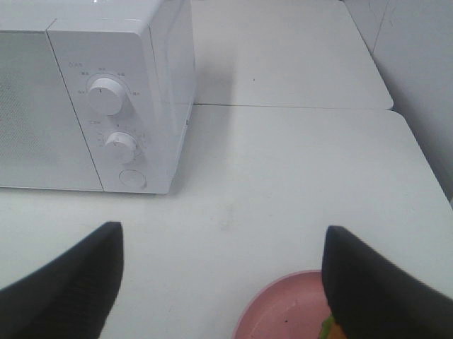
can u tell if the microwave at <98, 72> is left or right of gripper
The microwave at <98, 72> lies to the gripper's left.
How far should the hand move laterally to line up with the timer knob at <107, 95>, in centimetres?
Measured left/right from the fingertips, the timer knob at <107, 95> sits 11.8 centimetres to the left.
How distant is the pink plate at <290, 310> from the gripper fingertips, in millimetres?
The Euclidean distance from the gripper fingertips to the pink plate at <290, 310> is 305 millimetres.
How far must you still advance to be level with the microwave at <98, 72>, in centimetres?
The forward distance from the fingertips along the gripper's axis to the microwave at <98, 72> is 27.9 centimetres.
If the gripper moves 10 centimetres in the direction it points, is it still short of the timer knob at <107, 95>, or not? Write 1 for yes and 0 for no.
1
